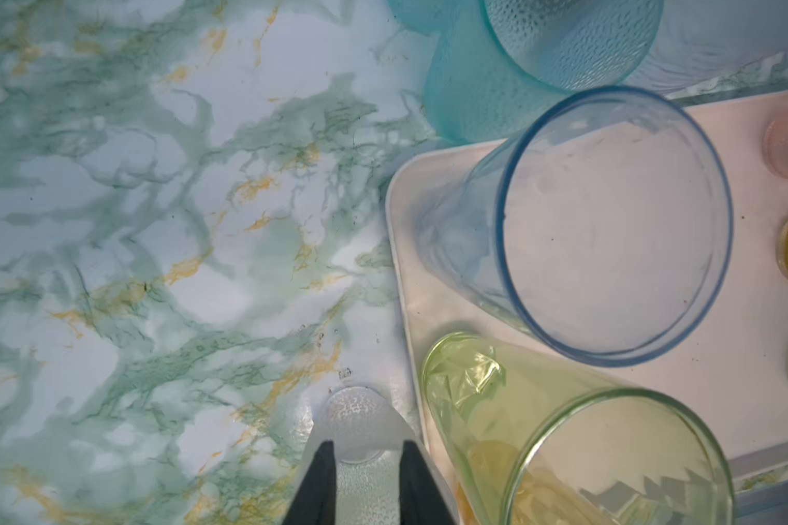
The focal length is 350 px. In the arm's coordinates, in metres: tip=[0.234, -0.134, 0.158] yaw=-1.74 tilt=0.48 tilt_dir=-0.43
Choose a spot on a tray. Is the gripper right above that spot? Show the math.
Tray: pixel (722, 372)
Going straight down, the gripper lands at: (333, 336)
Gap right in the picture ≈ 0.311 m
Gap up in the picture ≈ -0.036 m
Picture right, in the arm's axes = (cos(yaw), sin(yaw)) = (cos(-1.74), sin(-1.74)) = (-0.168, -0.986)
Picture up, in the arm's axes = (-sin(yaw), cos(yaw)) = (0.986, -0.168)
Move = gap right * picture right + gap up * picture up = 0.311 * (-0.168, -0.986) + (-0.036) * (0.986, -0.168) = (-0.088, -0.301) m
New position = tip + move = (0.234, -0.134) + (-0.088, -0.301) = (0.146, -0.435) m
Distance to move = sqrt((-0.088)^2 + (-0.301)^2) = 0.314 m
Lined up (within 0.02 m)? 0.314 >= 0.02, so no
